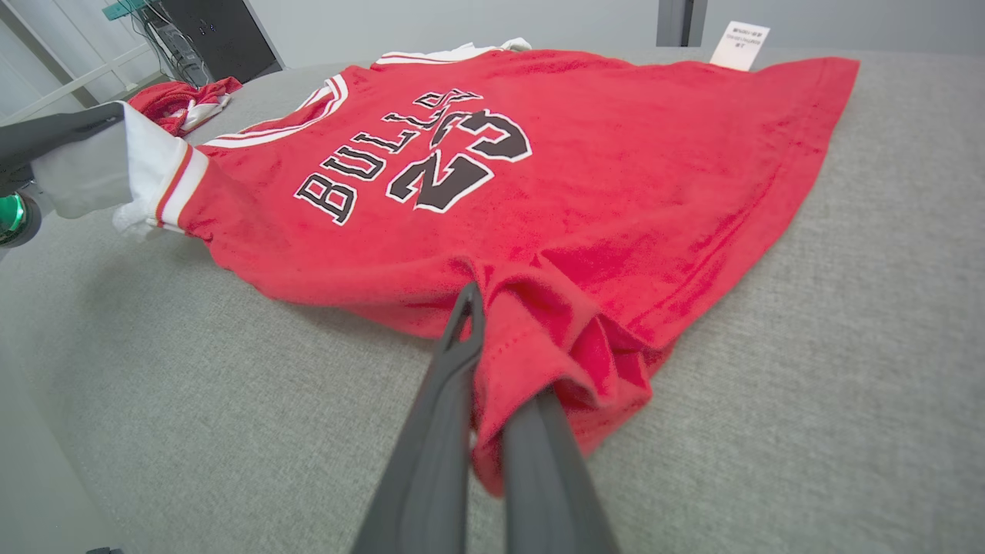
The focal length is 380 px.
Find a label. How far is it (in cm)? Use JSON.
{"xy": [743, 37], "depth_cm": 24.3}
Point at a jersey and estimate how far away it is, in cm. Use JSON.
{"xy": [579, 179], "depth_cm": 20.2}
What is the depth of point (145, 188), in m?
0.214
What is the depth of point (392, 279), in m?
0.149
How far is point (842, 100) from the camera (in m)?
0.197
